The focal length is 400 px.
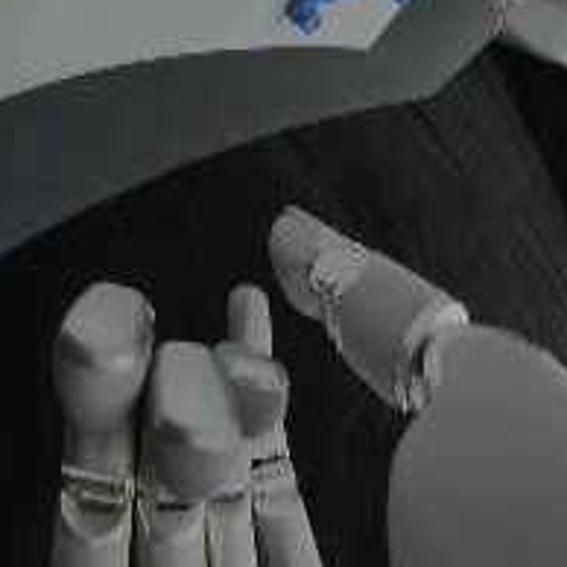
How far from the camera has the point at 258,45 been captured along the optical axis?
28.6 centimetres

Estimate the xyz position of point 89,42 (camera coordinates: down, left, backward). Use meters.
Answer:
(-0.100, 0.098, -0.179)

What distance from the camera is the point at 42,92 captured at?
18.5 cm

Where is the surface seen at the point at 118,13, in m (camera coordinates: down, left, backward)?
(-0.110, 0.083, -0.177)

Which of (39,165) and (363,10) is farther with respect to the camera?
(363,10)

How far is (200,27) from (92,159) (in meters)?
0.104

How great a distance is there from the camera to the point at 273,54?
1.043ft

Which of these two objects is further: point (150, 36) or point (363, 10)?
point (363, 10)

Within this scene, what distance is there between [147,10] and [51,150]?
93mm

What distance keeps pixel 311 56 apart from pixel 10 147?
0.264 metres

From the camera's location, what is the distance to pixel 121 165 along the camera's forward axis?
0.976 feet

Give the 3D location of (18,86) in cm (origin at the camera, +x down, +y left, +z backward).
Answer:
(-8.1, 12.7, -16.3)

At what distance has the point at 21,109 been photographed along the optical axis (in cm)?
18.2

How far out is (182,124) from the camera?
0.316 metres

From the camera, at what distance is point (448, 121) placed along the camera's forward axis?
5.251 feet

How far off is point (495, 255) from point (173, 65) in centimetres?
152.0

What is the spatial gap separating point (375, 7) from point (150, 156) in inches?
8.95

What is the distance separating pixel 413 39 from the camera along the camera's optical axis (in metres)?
0.471

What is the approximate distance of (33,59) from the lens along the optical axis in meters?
0.159

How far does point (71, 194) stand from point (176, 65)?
106 millimetres
